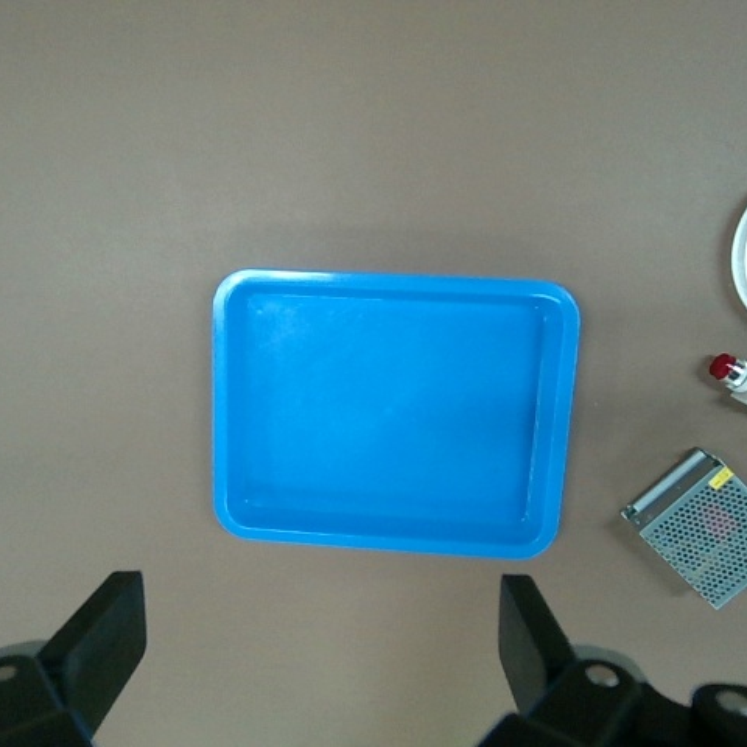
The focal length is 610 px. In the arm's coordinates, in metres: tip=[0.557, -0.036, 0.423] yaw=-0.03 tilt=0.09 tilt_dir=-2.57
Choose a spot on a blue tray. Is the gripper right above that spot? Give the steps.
Blue tray: at (391, 408)
Going straight down, the gripper lands at: (380, 383)
Error right in the image ≈ 0.011 m
Error up in the image ≈ -0.025 m
Image right, in the arm's axes = (cos(yaw), sin(yaw)) = (cos(-0.03), sin(-0.03)) = (1.000, -0.030)
Image up, in the arm's axes = (-sin(yaw), cos(yaw)) = (0.030, 1.000)
Move = error right · image right + error up · image up = 0.011 · (1.000, -0.030) + (-0.025) · (0.030, 1.000) = (0.010, -0.025) m
New position = tip + move = (0.557, -0.036) + (0.010, -0.025) = (0.567, -0.061) m
Length of the move = √(0.010² + (-0.025)²) = 0.027 m
Lined up (within 0.02 m)? 0.027 ≥ 0.02, so no
